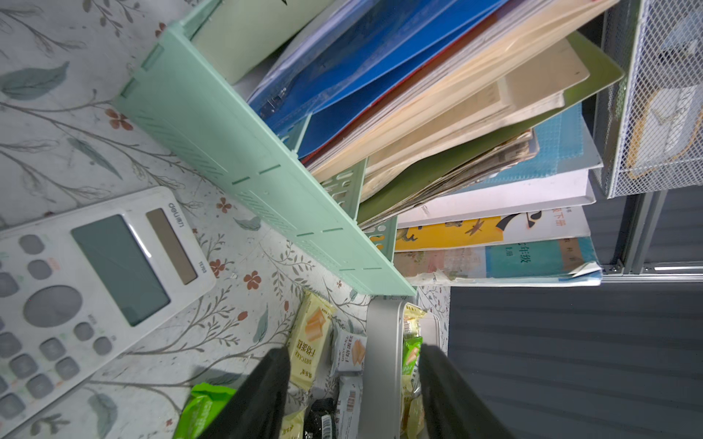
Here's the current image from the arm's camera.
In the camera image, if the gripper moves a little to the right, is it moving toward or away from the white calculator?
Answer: away from
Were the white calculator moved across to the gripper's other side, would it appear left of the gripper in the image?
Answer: no
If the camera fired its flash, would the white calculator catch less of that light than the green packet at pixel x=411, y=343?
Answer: no
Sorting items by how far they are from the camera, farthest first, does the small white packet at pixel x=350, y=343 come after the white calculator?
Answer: no
